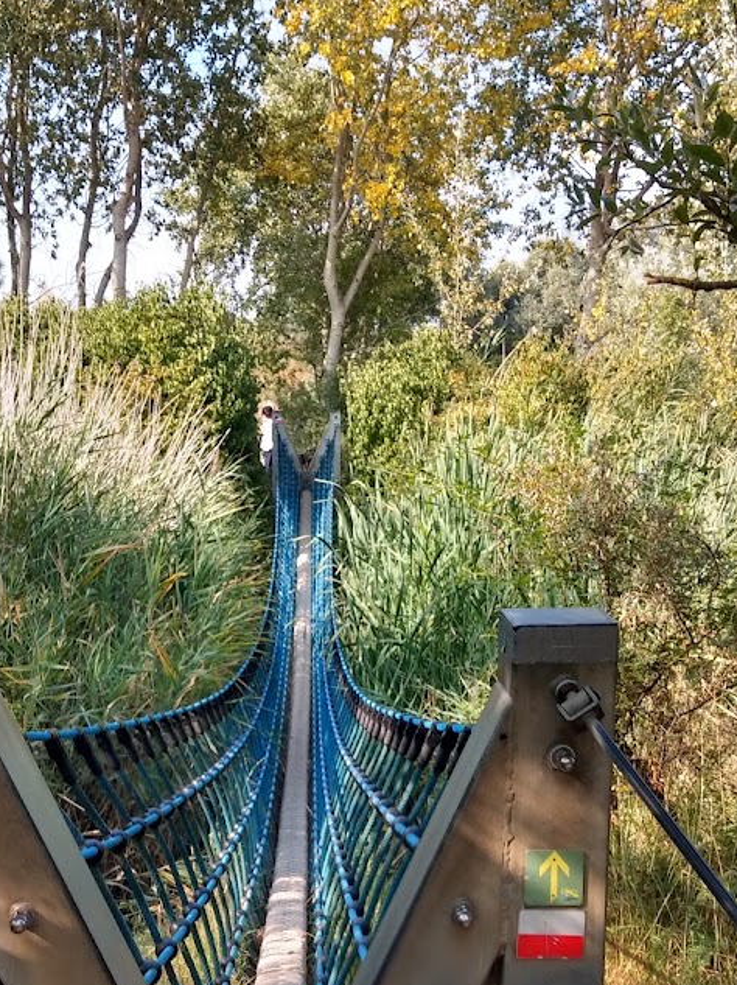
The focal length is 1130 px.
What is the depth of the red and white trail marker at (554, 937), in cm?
103.4
